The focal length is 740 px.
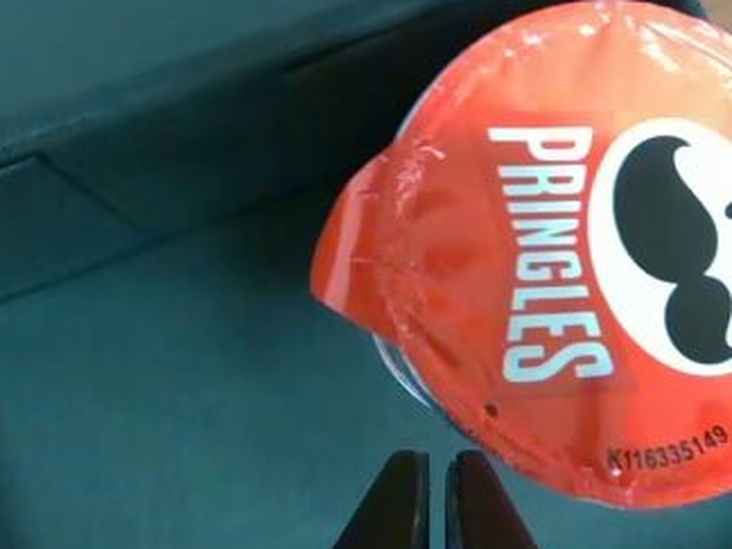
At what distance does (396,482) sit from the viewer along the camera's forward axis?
8.4 cm

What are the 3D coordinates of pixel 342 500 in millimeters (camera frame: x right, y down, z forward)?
(-6, 57, 190)

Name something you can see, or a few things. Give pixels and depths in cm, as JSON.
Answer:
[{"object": "open container", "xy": [159, 432], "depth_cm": 19.0}]

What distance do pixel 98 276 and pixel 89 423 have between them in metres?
0.036

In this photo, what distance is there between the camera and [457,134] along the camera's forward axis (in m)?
0.095

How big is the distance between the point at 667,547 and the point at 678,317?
0.411ft

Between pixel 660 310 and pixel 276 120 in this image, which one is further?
pixel 276 120

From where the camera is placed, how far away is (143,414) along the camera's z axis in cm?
19.0

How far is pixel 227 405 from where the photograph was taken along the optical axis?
191mm

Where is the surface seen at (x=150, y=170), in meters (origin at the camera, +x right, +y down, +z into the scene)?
(-0.042, -0.020, 0.146)

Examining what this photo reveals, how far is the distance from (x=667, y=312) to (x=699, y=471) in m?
0.020

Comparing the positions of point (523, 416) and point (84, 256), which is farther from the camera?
point (84, 256)

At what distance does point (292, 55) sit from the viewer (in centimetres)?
12.3

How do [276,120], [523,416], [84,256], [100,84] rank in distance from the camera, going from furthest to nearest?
1. [84,256]
2. [276,120]
3. [100,84]
4. [523,416]

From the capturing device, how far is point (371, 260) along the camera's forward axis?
94 millimetres

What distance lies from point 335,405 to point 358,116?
0.076 metres

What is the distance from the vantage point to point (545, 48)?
0.319 ft

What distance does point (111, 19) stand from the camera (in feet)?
0.413
